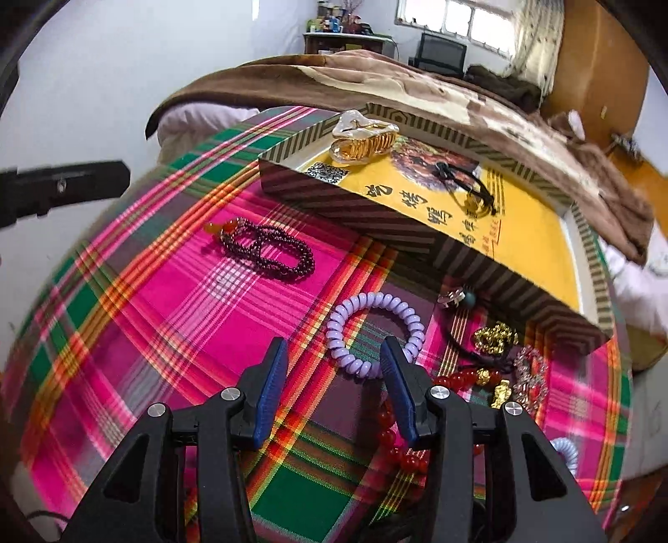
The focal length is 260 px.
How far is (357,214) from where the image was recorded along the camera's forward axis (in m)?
0.173

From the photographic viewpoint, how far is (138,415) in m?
0.098

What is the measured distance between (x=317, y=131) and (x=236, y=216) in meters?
0.129

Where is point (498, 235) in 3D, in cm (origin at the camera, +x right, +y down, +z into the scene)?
(15.2, -4.1, 19.6)

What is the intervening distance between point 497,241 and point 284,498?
0.241m

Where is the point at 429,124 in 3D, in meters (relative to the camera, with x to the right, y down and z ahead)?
(0.133, -0.212, 0.284)

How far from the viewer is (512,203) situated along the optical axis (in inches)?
9.21

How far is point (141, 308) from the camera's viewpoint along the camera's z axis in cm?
13.7

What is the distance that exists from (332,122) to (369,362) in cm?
25.3

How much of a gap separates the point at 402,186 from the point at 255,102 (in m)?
0.421

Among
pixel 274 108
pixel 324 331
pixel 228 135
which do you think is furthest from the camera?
pixel 274 108

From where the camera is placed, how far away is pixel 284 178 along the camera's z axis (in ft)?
0.599

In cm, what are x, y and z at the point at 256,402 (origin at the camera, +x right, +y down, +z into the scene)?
(-2.5, 4.0, 7.5)

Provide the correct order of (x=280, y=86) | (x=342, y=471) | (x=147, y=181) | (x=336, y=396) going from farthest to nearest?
1. (x=280, y=86)
2. (x=147, y=181)
3. (x=336, y=396)
4. (x=342, y=471)

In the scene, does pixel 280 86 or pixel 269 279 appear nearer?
pixel 269 279

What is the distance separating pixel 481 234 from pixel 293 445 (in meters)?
0.210

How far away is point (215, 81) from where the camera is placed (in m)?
0.456

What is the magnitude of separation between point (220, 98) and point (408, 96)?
0.537 m

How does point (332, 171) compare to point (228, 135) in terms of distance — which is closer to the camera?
point (332, 171)

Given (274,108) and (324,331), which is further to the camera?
(274,108)

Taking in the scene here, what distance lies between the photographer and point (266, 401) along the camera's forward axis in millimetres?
78

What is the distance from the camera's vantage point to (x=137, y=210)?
0.640 ft

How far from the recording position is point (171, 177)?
0.228 metres
